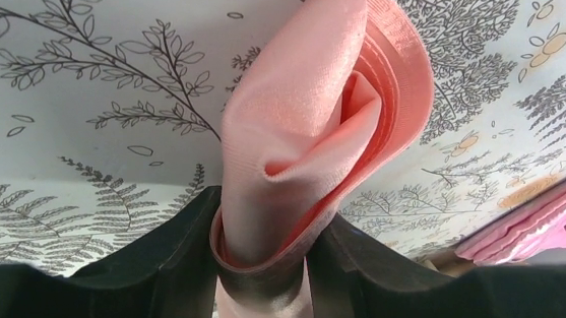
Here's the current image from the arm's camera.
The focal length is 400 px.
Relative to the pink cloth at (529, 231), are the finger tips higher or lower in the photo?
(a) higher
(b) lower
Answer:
a
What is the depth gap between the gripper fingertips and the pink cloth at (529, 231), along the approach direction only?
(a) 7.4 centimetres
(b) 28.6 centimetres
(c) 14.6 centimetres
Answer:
a
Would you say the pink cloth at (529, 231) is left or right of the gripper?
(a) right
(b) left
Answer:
a
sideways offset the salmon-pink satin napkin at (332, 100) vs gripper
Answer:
right: 1.7 centimetres
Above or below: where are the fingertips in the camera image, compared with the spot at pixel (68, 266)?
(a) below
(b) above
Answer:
b
